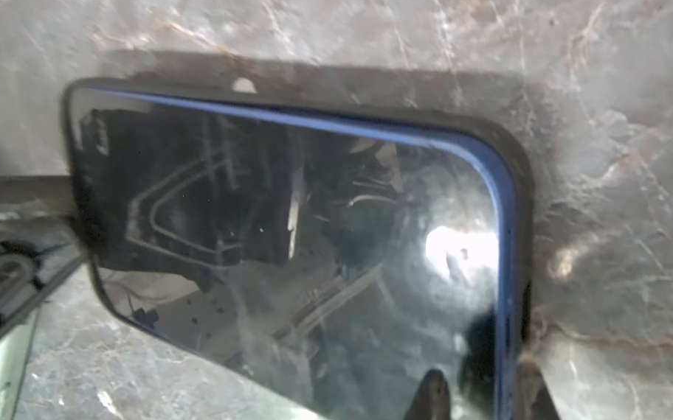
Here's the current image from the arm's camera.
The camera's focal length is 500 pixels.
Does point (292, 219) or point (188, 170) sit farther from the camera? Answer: Point (188, 170).
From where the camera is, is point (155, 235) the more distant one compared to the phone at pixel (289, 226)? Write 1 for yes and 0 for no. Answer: 1
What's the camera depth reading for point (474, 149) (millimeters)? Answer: 91 mm.
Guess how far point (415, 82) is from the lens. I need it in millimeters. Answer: 108 mm.
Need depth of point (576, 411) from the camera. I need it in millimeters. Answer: 109 mm.
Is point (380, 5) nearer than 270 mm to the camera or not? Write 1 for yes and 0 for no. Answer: 1
